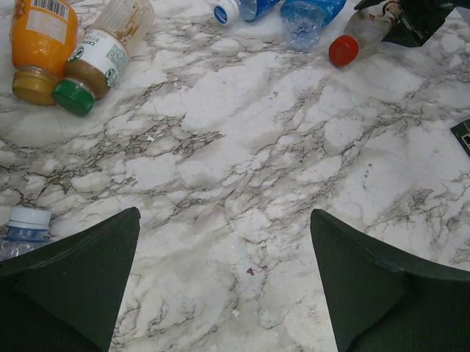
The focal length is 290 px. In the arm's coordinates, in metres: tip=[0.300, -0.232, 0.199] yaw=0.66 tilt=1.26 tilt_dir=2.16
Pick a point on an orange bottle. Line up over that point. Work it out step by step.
Orange bottle: at (45, 25)
Where the gripper would land: (196, 257)
Error right in the image ≈ -0.180 m
Error up in the image ≈ 0.232 m
Image right, in the arm's axes = (cos(yaw), sin(yaw)) = (cos(0.66), sin(0.66)) = (0.790, 0.613)
Image up, in the arm's axes = (-sin(yaw), cos(yaw)) = (-0.613, 0.790)
Move = error right × image right + error up × image up = -0.180 × (0.790, 0.613) + 0.232 × (-0.613, 0.790) = (-0.284, 0.073) m
Target = tip + move = (0.300, -0.232) + (-0.284, 0.073) = (0.016, -0.159) m
Distance to move = √((-0.284)² + 0.073²) = 0.293 m
Lined up before the move (within 0.02 m)? 0.293 ≥ 0.02, so no
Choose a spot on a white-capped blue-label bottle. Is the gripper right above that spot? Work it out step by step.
White-capped blue-label bottle: at (229, 10)
Where the gripper would land: (196, 257)
Error right in the image ≈ 0.025 m
Error up in the image ≈ 0.325 m
Image right, in the arm's axes = (cos(yaw), sin(yaw)) = (cos(0.66), sin(0.66)) = (0.790, 0.613)
Image up, in the arm's axes = (-sin(yaw), cos(yaw)) = (-0.613, 0.790)
Move = error right × image right + error up × image up = 0.025 × (0.790, 0.613) + 0.325 × (-0.613, 0.790) = (-0.179, 0.272) m
Target = tip + move = (0.300, -0.232) + (-0.179, 0.272) = (0.121, 0.040) m
Distance to move = √((-0.179)² + 0.272²) = 0.326 m
Lined up (within 0.02 m)? 0.326 ≥ 0.02, so no
